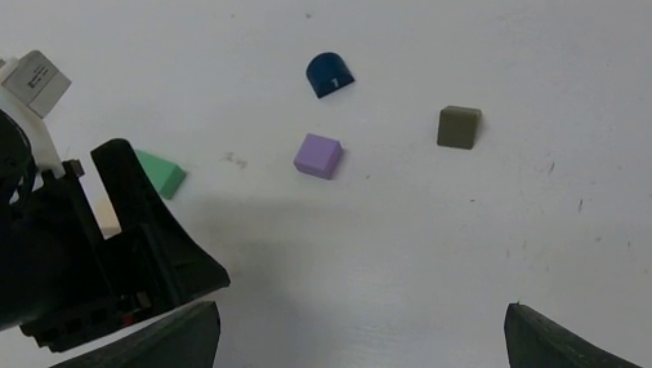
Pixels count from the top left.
Camera's view: is leftward or rightward the way to push the dark blue block near 330,74 so it ends up touching the olive-grey block near 459,127?
Options: leftward | rightward
-> rightward
Would moving the dark blue block near 330,74 a bit to the right, as the camera sees it, bring it sideways closer to the olive-grey block near 459,127?
Options: no | yes
-> yes
If you push the purple cube near 318,155 sideways from its left side, as seen from the camera, does it move away from the gripper or toward the gripper?
Options: away from the gripper | toward the gripper
-> toward the gripper
